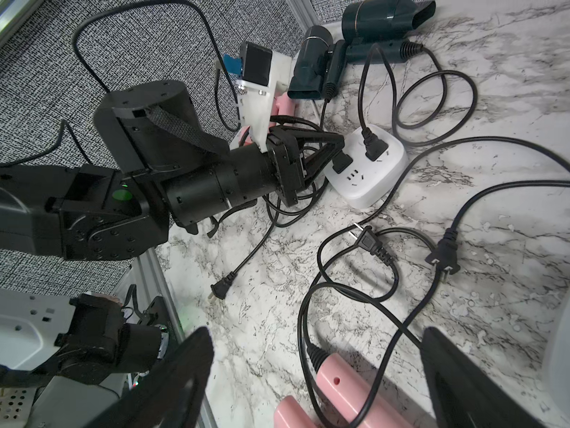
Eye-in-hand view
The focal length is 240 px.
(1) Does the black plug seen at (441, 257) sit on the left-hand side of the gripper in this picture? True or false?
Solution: False
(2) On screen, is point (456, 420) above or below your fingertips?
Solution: Below
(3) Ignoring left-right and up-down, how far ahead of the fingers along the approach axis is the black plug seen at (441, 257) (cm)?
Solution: ~12.3 centimeters
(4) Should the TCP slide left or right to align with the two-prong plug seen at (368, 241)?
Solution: Right
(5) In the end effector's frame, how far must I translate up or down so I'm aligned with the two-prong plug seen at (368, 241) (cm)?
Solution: 6.9 centimeters down
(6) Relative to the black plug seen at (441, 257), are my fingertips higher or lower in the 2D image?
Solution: Lower
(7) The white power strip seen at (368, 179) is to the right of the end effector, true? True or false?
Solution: True
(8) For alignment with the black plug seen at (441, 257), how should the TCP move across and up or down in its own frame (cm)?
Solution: 11.7 centimeters right, 5.4 centimeters down
